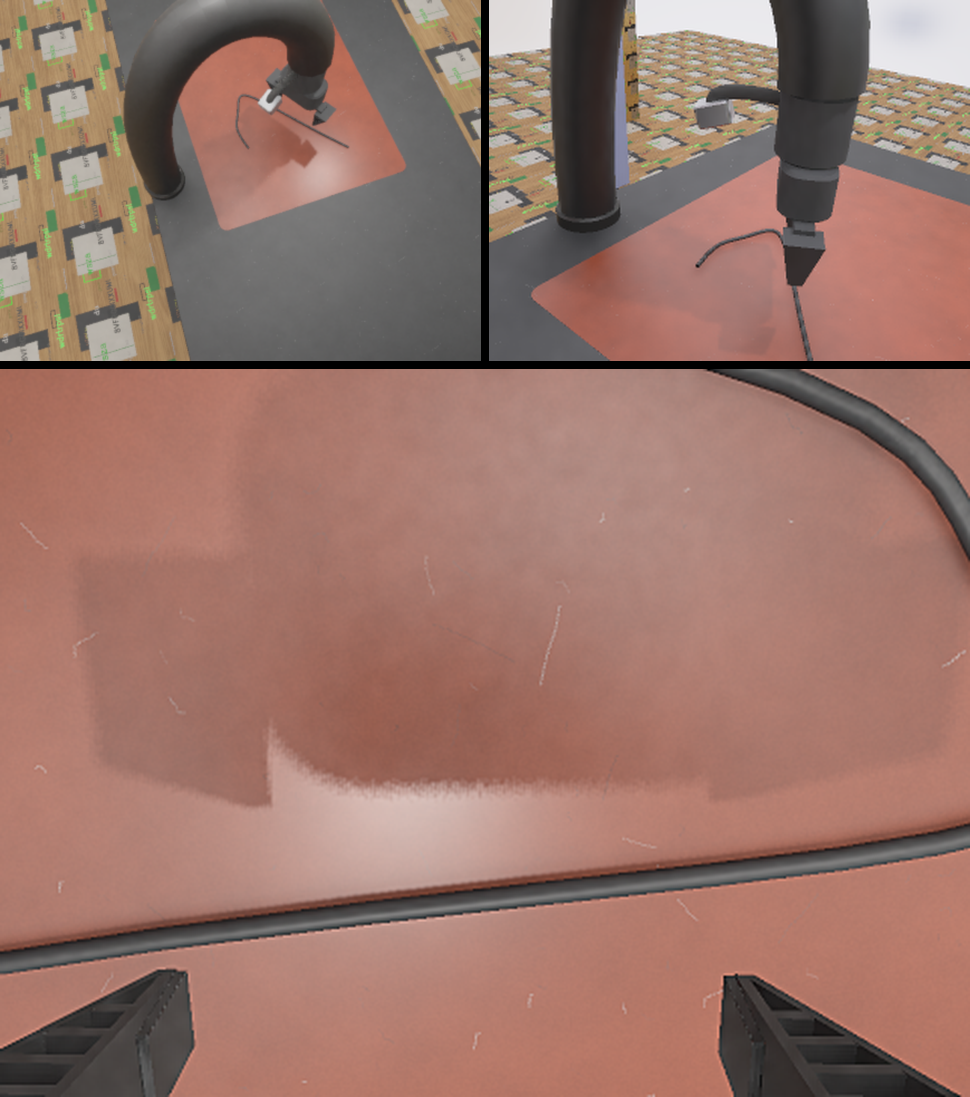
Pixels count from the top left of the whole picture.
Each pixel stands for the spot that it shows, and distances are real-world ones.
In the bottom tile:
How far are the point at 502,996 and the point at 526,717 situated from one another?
0.072 meters

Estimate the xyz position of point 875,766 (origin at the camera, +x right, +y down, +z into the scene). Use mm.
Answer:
(90, 8, 220)

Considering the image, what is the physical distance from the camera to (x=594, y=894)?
0.222 m

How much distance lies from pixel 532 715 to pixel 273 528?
0.071 m

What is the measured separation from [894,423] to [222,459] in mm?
139

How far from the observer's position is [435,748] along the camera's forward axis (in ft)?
0.713

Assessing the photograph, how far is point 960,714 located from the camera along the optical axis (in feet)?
0.710

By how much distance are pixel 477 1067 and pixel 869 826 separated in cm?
11.3

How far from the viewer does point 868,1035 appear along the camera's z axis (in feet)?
0.786

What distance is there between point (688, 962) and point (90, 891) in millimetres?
147

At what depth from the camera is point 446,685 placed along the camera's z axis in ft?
0.699

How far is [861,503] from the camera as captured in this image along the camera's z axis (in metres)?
0.203

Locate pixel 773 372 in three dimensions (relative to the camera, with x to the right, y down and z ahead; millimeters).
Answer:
(58, -72, 190)

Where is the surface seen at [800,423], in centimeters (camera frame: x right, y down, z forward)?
(6.6, -6.5, 19.9)

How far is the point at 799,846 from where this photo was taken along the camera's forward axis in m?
0.225

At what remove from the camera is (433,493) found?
20.1cm

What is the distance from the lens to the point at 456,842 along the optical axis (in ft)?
0.734
